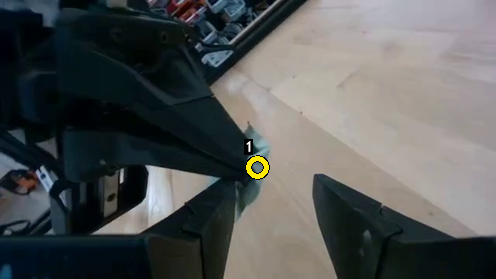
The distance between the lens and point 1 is 10.2 centimeters.
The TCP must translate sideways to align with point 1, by 0.7 centimeters left.
